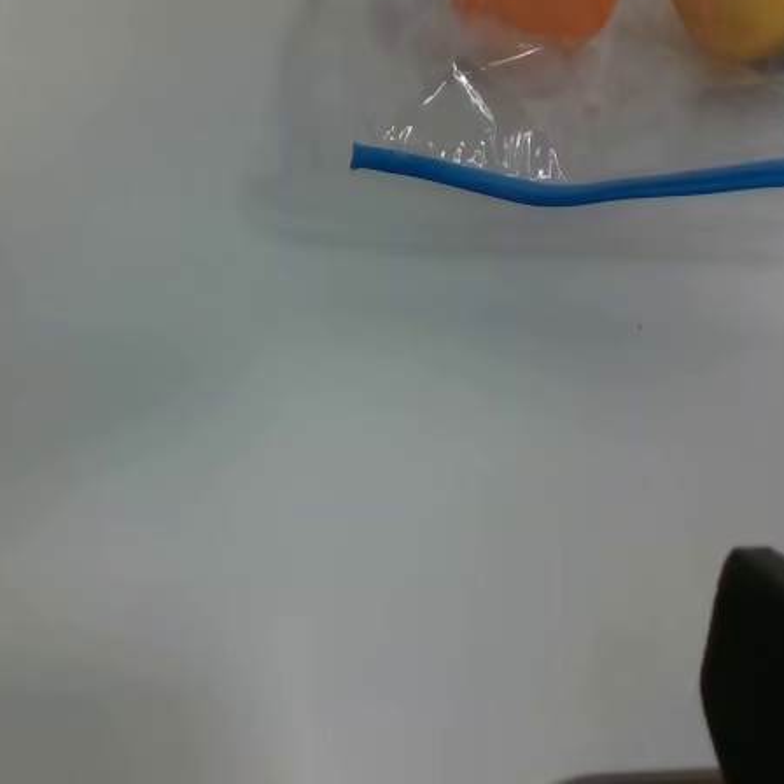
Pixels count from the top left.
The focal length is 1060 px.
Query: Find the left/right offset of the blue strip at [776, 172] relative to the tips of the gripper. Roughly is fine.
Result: 22 cm to the right.
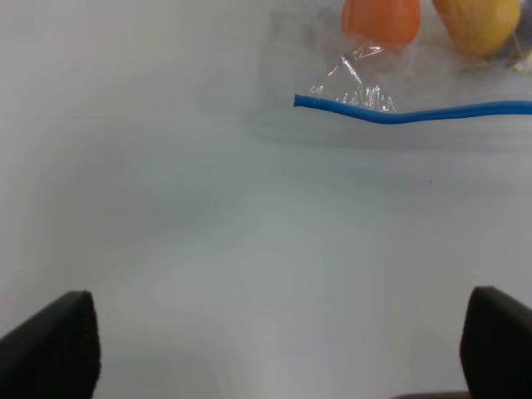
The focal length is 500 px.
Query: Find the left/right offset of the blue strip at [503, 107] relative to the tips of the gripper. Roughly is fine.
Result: 22 cm to the right.
